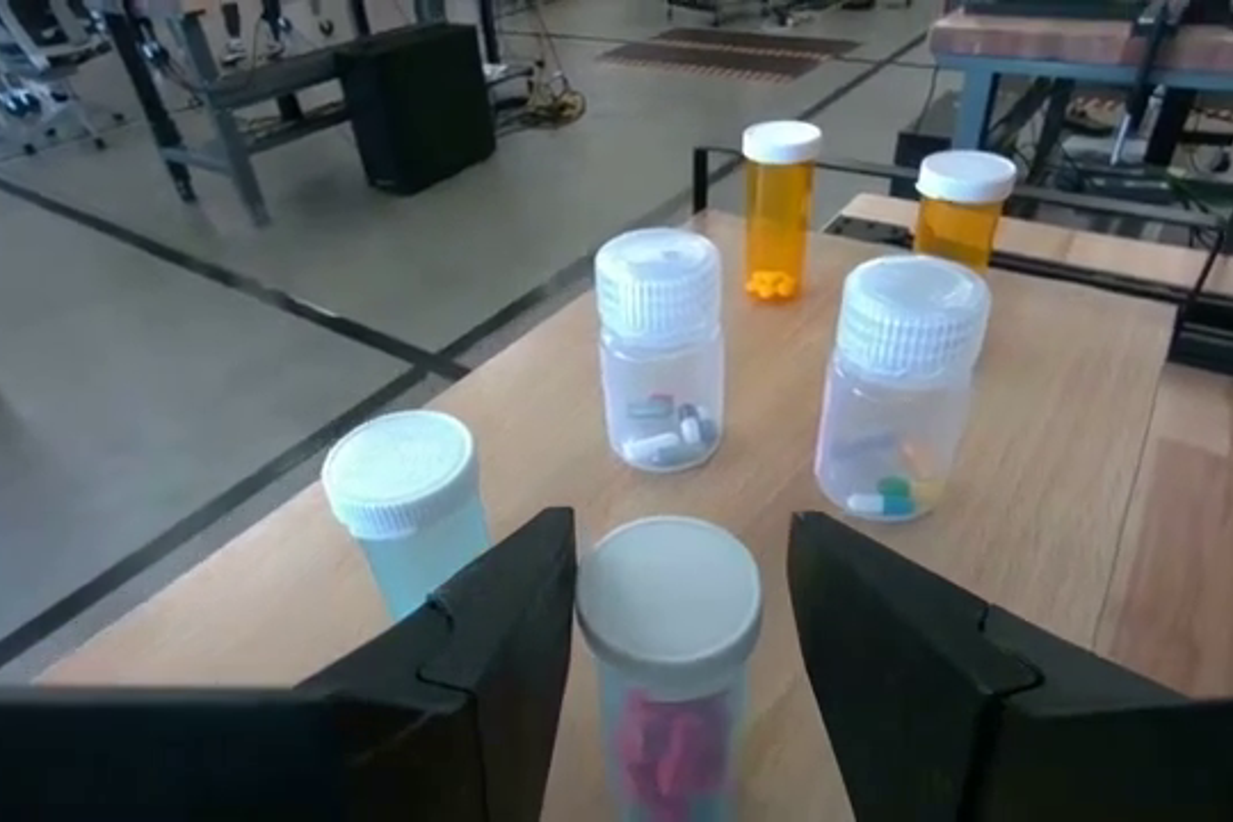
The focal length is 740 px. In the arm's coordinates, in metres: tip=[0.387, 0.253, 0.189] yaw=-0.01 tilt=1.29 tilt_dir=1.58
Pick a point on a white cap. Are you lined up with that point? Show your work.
White cap: at (398, 476)
Where the gripper would land, going straight down: (696, 546)
Offset right in the image ≈ -0.048 m
Offset up in the image ≈ 0.018 m
Image right, in the arm's axes = (cos(yaw), sin(yaw)) = (cos(-0.01), sin(-0.01)) = (1.000, -0.010)
Image up, in the arm's axes = (-sin(yaw), cos(yaw)) = (0.010, 1.000)
Move = offset right * image right + offset up * image up = -0.048 * (1.000, -0.010) + 0.018 * (0.010, 1.000) = (-0.048, 0.018) m
Goal = tip + move = (0.387, 0.253) + (-0.048, 0.018) = (0.339, 0.271) m
Distance to move = sqrt((-0.048)^2 + 0.018^2) = 0.051 m
Lined up (within 0.02 m)? 0.051 >= 0.02, so no
